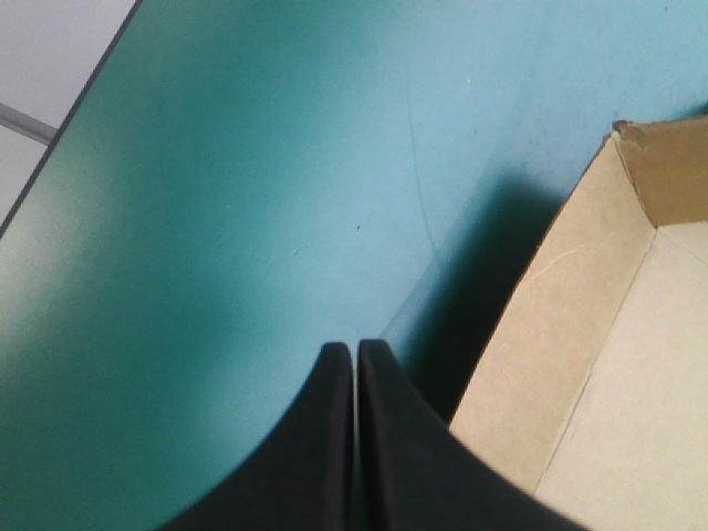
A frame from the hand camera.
Along the approach direction, how far must the gripper still advance to reach the box at (554, 354)? A rough figure will do. Don't use digits.
One hundred fifty-six millimetres.
Which way is the box at (554, 354) from the fingertips, left or right, and how far? A rough figure will do. Don't use digits.
Right one hundred twelve millimetres.
